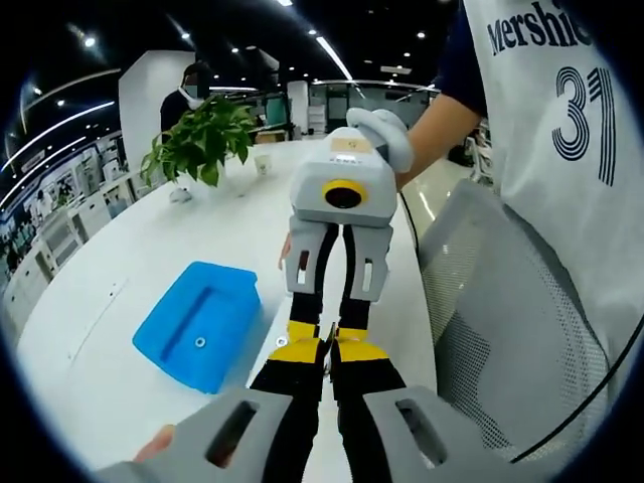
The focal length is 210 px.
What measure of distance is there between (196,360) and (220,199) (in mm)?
544

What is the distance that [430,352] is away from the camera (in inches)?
8.18

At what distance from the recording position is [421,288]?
29.7cm

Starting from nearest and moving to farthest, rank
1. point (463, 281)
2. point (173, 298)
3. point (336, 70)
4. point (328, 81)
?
point (173, 298) < point (463, 281) < point (336, 70) < point (328, 81)

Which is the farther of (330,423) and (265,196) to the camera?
(265,196)

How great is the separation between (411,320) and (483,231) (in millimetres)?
164

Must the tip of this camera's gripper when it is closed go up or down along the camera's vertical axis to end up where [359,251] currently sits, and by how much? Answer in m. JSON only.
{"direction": "up", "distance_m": 0.051}

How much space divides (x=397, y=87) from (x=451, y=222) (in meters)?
6.434

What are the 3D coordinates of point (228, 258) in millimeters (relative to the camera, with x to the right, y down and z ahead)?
(-184, 31, 375)

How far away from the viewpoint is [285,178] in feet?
2.453

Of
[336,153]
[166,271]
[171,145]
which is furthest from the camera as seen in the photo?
[171,145]

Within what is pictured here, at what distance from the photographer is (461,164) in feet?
13.216

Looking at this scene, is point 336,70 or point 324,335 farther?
point 336,70

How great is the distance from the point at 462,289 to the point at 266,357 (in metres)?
0.281

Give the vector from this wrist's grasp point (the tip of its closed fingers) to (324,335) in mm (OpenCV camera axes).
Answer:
(-4, 57, 128)

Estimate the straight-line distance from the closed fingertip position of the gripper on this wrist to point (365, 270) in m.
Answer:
0.064

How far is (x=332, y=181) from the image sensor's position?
120 mm

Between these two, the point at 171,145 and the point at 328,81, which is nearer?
the point at 171,145

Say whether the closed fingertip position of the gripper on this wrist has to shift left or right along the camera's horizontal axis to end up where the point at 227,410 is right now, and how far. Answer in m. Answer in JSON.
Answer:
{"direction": "left", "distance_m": 0.032}

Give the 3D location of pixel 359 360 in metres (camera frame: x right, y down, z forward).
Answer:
(0.015, 0.052, 0.082)

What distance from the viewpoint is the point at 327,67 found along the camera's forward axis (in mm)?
4249

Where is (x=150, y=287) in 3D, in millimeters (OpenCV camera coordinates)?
(-340, 88, 301)

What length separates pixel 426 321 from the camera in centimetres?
24.6

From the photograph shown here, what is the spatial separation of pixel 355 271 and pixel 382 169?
0.078m

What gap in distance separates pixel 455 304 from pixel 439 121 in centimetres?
26.5

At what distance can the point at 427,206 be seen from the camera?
2.301 m

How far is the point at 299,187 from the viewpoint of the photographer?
5.14 inches
